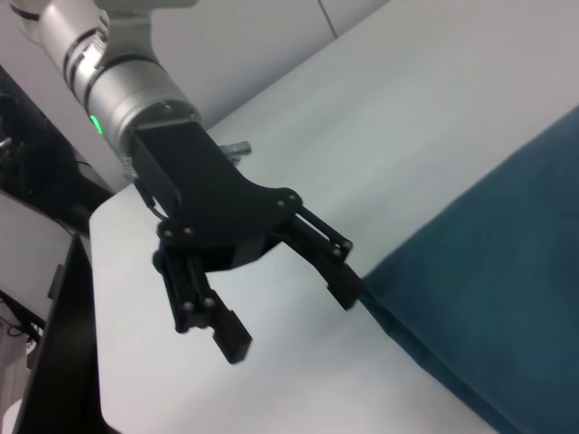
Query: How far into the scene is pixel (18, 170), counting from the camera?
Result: 139.5 cm.
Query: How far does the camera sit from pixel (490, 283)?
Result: 34.9 cm.
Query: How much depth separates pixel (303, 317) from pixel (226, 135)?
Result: 31.8 cm.
